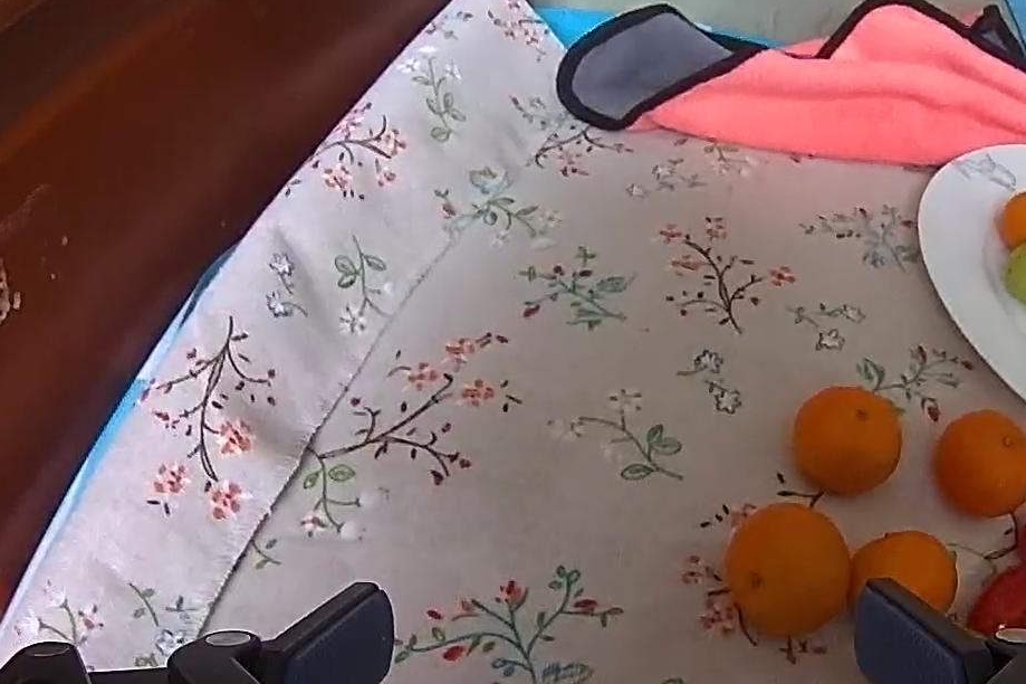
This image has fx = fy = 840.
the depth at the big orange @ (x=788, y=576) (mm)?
201mm

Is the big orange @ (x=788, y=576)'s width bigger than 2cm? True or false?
True

